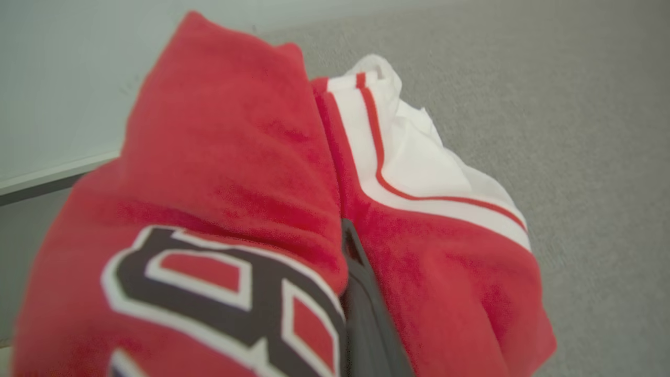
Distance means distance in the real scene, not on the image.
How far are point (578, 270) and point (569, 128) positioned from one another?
0.110 m

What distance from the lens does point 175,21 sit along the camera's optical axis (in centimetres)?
28.7

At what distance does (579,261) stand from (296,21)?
0.374 metres

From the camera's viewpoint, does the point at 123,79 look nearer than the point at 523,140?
No

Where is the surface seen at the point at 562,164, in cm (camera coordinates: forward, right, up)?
(17.7, 16.4, 3.3)

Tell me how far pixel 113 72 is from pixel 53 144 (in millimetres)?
212

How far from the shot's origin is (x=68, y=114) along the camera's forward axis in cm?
36.3

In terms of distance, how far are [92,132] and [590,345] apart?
645mm

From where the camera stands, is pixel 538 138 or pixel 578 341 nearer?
pixel 578 341

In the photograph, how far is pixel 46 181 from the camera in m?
0.462

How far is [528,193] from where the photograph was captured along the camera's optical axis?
170 millimetres

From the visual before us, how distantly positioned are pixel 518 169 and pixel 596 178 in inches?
2.34

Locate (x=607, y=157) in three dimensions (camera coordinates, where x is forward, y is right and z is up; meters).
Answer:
(0.179, 0.204, 0.039)

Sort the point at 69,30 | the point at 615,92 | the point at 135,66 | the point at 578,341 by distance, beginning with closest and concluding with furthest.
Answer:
the point at 578,341
the point at 615,92
the point at 69,30
the point at 135,66

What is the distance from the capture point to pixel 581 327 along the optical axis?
0.142 m

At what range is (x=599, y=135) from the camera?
7.32 inches

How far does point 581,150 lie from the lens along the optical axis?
18.1cm

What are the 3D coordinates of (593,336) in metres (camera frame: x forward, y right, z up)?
(0.140, 0.152, -0.074)

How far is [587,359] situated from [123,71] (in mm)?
537

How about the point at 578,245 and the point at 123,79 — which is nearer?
the point at 578,245

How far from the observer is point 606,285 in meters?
0.150

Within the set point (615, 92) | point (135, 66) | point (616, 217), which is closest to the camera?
point (616, 217)

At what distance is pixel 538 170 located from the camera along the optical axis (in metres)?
0.175
